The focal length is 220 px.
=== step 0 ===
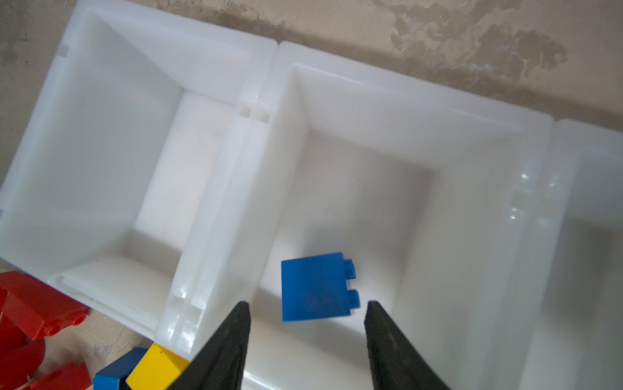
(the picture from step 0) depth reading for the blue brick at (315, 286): 130 mm
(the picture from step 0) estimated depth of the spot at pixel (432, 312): 106 mm
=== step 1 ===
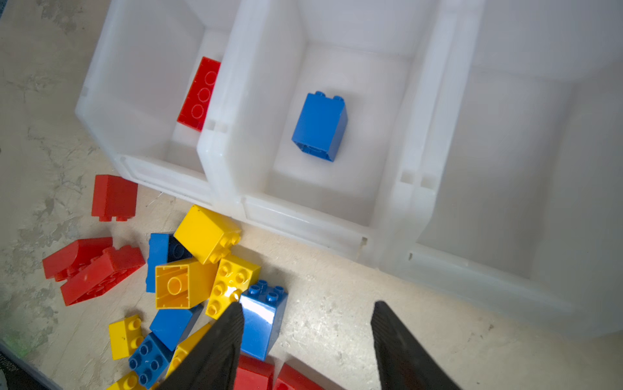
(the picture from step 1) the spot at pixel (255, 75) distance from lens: 145 mm
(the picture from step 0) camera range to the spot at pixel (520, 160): 88 mm
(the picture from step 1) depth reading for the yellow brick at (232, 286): 191 mm
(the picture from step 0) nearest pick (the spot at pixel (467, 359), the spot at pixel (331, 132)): the spot at pixel (467, 359)
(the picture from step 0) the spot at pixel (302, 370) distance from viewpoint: 135 mm
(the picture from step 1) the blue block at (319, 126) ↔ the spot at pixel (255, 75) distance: 56 mm
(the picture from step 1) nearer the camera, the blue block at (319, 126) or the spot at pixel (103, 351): the blue block at (319, 126)
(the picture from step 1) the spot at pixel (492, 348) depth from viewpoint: 166 mm
